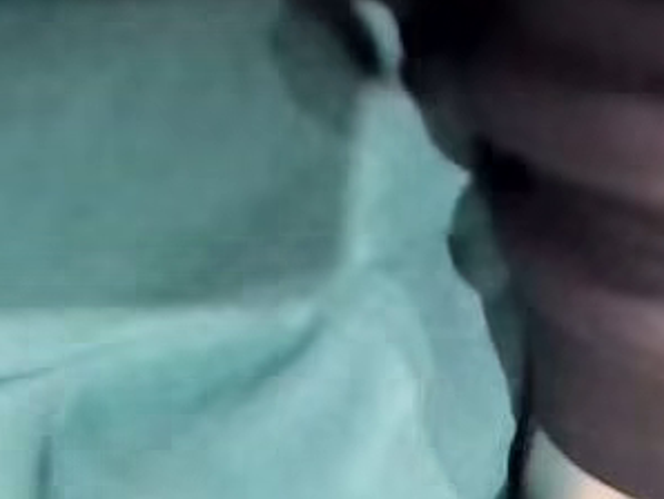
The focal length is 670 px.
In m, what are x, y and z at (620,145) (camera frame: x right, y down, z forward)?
(0.021, -0.008, 0.049)

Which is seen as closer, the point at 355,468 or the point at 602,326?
the point at 602,326

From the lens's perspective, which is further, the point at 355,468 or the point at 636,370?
the point at 355,468

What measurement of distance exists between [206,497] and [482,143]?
0.050 metres

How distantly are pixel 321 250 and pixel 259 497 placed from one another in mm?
29

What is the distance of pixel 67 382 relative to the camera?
79 millimetres

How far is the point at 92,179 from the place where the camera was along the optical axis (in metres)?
0.077

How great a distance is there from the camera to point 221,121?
0.076 m

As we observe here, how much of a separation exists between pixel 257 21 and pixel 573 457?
0.180ft

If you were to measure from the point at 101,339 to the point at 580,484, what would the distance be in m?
0.053

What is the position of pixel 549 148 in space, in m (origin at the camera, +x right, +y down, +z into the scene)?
(0.017, -0.008, 0.053)

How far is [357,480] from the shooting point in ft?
0.251

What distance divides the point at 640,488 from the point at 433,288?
1.22 inches

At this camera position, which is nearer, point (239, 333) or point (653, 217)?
point (653, 217)

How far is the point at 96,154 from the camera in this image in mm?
77

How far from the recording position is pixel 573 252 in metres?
0.054

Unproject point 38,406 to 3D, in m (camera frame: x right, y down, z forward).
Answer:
(-0.032, 0.018, 0.080)

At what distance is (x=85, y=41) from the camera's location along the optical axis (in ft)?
0.248

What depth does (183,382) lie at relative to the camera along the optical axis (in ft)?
0.254

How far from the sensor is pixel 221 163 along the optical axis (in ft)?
0.251

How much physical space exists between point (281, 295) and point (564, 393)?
0.032 meters
